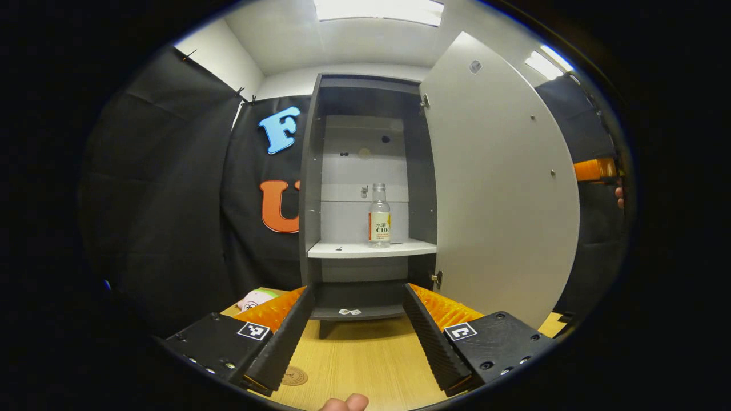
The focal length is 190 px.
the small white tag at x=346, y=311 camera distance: 40.6 centimeters
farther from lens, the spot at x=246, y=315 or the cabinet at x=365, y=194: the cabinet at x=365, y=194
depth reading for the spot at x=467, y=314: 8.4 centimeters
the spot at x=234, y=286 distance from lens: 72.0 centimeters
